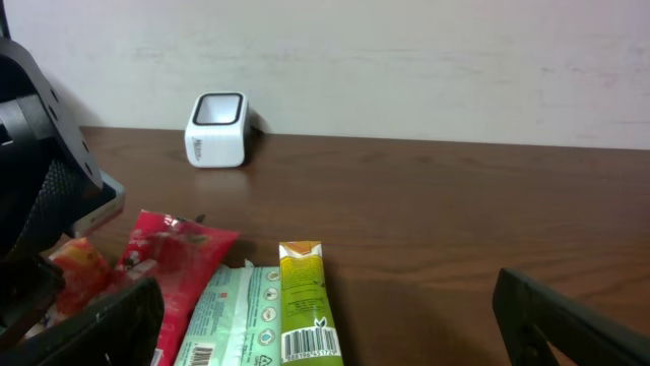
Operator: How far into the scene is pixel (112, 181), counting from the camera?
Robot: Relative to the camera, pixel (112, 181) sits at a depth of 23 cm.
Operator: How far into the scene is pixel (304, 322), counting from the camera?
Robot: Relative to the camera, pixel (304, 322) sits at a depth of 21 cm.
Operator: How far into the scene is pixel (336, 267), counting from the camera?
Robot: Relative to the camera, pixel (336, 267) sits at a depth of 33 cm.
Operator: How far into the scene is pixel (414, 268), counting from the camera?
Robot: Relative to the camera, pixel (414, 268) sits at a depth of 33 cm.
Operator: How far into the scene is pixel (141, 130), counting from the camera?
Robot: Relative to the camera, pixel (141, 130) sits at a depth of 65 cm.
